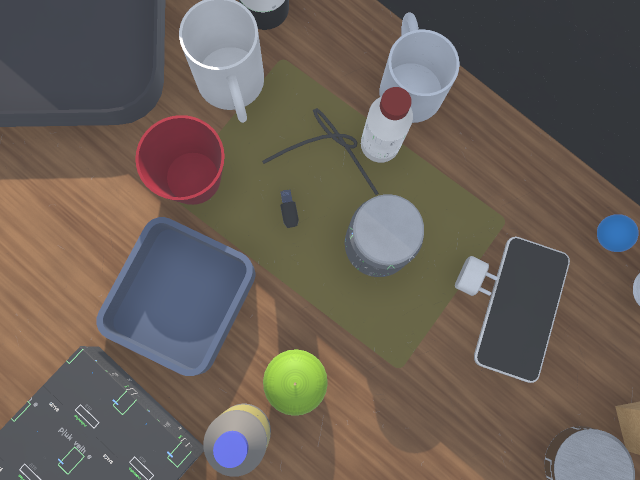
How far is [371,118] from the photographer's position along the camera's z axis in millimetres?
642

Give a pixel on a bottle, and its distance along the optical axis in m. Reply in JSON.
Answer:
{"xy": [237, 440], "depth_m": 0.548}

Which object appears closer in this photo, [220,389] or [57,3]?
[220,389]

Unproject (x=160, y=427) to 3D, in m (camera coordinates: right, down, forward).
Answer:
(-0.158, 0.186, 0.613)

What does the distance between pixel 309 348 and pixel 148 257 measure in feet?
0.68

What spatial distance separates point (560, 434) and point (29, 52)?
0.75 m

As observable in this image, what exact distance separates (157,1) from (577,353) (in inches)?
24.65

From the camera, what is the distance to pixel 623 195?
0.73 m

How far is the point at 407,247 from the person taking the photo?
617mm

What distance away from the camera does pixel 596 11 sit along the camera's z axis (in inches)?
38.48

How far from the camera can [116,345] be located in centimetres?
68.5

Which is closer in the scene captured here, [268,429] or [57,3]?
[268,429]

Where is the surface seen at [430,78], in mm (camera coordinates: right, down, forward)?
(133, -195, 747)

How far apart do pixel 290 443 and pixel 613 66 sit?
0.83m

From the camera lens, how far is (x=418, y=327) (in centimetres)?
69.8

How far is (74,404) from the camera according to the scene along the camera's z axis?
0.61 meters

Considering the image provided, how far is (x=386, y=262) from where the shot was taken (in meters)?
0.61
